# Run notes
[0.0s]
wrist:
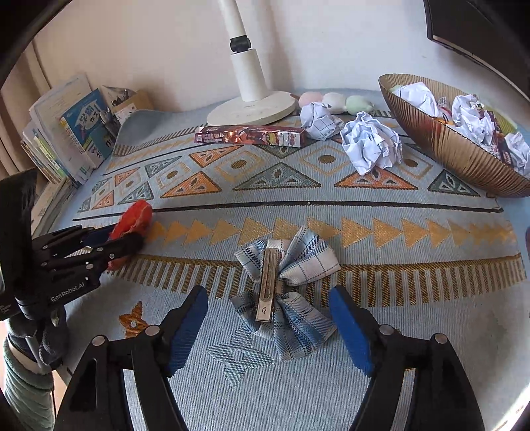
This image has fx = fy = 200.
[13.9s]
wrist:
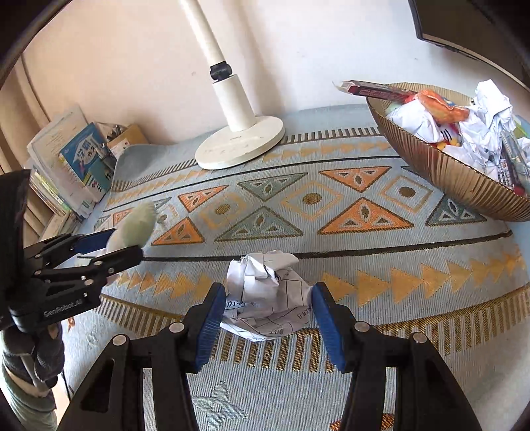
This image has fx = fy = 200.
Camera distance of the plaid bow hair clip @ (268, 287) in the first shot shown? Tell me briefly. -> 12.5 cm.
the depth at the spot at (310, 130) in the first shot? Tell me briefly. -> Roughly 21.0 cm from the viewpoint.
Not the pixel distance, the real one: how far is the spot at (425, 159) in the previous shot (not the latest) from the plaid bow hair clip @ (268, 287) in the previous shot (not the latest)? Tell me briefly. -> 23.0 cm or so.
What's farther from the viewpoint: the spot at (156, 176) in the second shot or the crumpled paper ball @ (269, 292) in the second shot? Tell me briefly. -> Farther: the spot at (156, 176) in the second shot
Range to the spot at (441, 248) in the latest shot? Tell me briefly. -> Maybe 12.2 cm.
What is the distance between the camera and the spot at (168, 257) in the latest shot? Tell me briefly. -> Its depth is about 20.6 cm.
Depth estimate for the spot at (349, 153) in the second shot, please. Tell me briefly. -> The spot at (349, 153) in the second shot sits about 22.6 cm away.
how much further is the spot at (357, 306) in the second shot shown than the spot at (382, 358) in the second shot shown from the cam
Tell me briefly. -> 7.1 cm more distance.
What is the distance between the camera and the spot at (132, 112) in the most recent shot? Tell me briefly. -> Depth: 36.1 cm.
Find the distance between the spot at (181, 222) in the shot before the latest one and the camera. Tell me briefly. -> Somewhere near 19.3 cm.
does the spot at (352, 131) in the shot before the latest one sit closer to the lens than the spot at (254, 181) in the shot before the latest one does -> yes
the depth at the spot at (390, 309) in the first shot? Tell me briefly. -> 10.9 cm or so.
